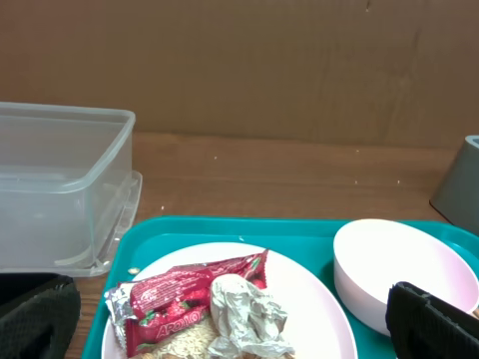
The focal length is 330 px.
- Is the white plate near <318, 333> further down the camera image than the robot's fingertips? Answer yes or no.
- yes
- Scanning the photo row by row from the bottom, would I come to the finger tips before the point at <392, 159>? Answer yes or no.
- yes
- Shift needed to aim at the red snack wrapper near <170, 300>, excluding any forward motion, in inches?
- 1.8 in left; 4.3 in down
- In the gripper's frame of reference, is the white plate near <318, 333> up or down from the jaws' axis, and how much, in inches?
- 6.1 in down
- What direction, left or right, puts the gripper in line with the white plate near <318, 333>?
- right
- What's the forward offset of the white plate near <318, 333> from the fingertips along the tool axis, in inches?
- 4.4 in
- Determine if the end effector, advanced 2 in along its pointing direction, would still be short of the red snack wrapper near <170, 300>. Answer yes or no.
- yes
